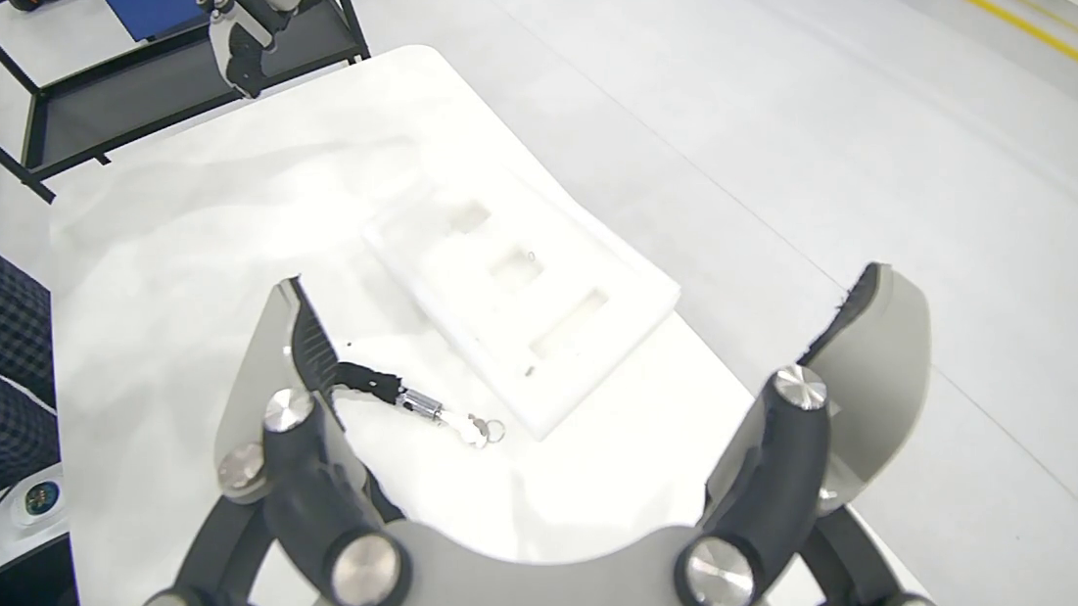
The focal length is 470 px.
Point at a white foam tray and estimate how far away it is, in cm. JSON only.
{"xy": [530, 301], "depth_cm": 48.1}
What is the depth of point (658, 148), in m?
1.43
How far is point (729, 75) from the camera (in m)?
1.63
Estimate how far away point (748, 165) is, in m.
1.39
